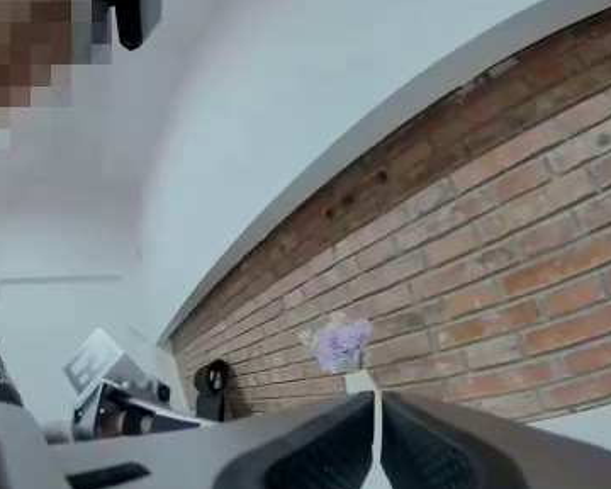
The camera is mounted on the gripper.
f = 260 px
Q: Measure how much further back the point at (216, 328) is relative to the point at (403, 67). Use a full sentence.
A: The depth of the point at (216, 328) exceeds that of the point at (403, 67) by 38.7in.
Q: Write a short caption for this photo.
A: Tilted view of a room with a brick wall
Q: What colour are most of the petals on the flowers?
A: Most of the petals are light purple.
Q: does the flowers at pixel (341, 343) exceed 12in in distance from the camera
Return a boolean.
A: true
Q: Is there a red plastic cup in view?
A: No, there is no red plastic cup in view.
